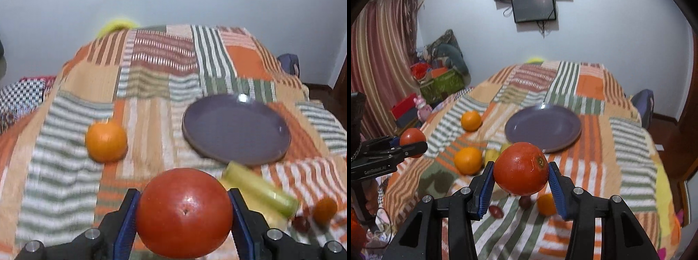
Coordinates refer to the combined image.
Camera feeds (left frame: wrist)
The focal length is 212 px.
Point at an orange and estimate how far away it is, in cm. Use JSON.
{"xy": [105, 141], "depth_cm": 28.9}
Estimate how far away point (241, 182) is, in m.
0.255
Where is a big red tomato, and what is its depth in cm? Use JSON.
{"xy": [184, 211], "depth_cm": 8.5}
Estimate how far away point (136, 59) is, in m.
0.478
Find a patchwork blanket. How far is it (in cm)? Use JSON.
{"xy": [149, 83], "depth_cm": 45.6}
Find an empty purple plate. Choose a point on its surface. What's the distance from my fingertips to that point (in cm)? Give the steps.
Where the fingertips would meet: at (184, 195), depth: about 13.1 cm
Empty purple plate: at (236, 130), depth: about 37.2 cm
Ahead = object depth - fingertip depth = 37.2 - 13.1 = 24.1 cm
Right of the fingertips: about 9.3 cm
Down from the fingertips: about -5.3 cm
Total distance = sqrt(ahead^2 + right^2 + down^2) = sqrt(24.1^2 + 9.3^2 + (-5.3)^2) = 26.4 cm
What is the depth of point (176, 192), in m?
0.090
